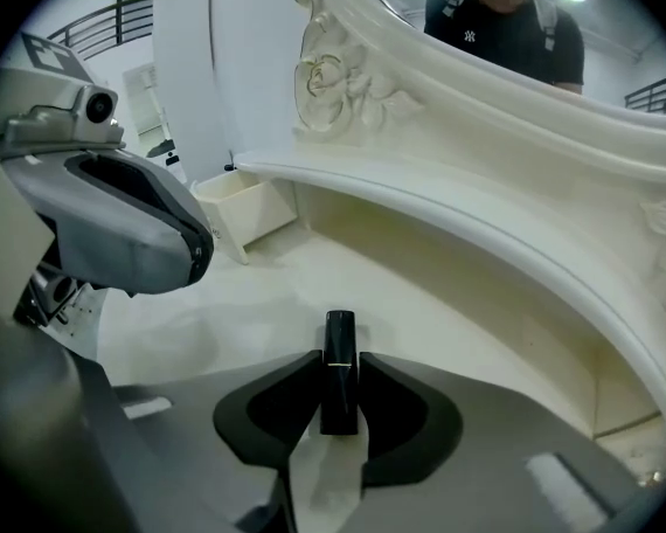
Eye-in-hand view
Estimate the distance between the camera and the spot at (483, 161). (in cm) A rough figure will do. 12
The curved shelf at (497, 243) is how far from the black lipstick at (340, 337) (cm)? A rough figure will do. 10
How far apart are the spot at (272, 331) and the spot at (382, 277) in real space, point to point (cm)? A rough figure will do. 11
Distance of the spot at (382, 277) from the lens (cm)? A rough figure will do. 16
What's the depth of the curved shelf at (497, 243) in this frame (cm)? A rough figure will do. 6
